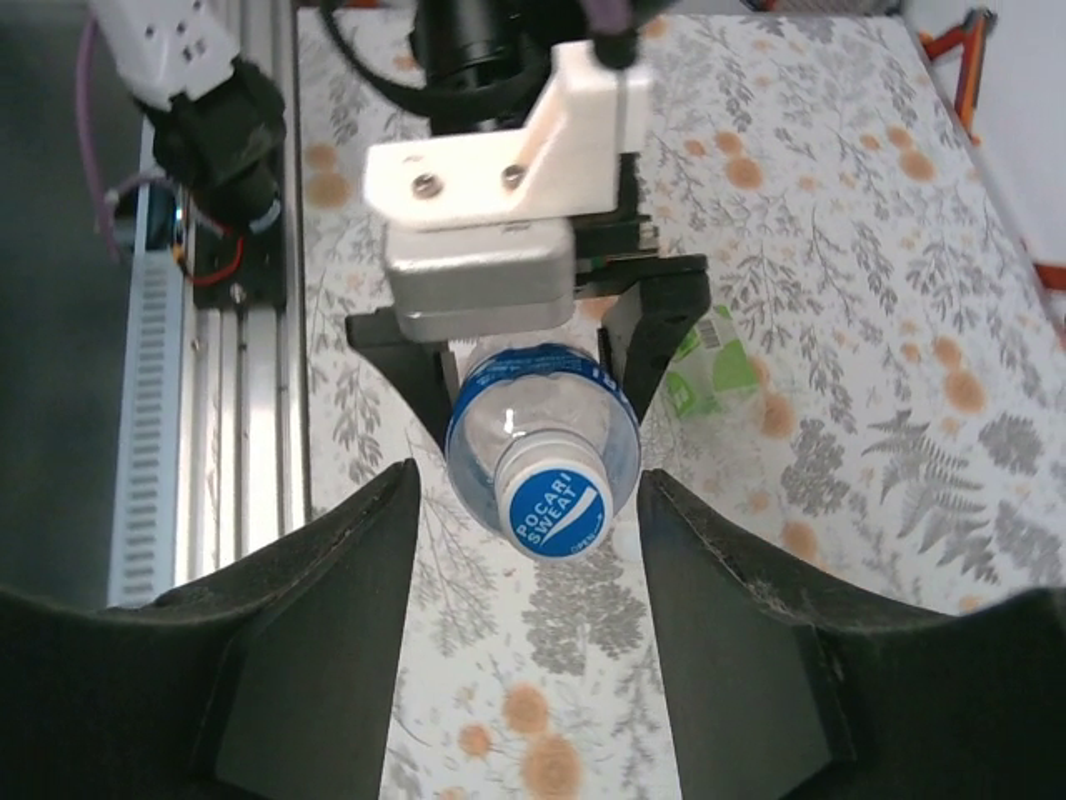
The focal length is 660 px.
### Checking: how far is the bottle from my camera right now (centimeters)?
around 17.5 cm

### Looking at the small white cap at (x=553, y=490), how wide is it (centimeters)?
around 2.8 cm

